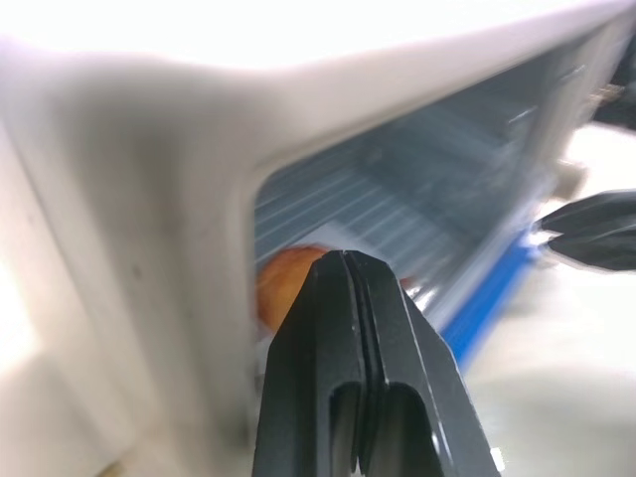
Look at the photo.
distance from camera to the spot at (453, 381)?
6.1 cm

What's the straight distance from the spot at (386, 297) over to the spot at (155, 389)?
5.1 cm

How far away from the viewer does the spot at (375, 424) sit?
6.2 cm

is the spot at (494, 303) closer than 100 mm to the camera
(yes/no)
no

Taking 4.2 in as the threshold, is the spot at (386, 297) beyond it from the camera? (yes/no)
no

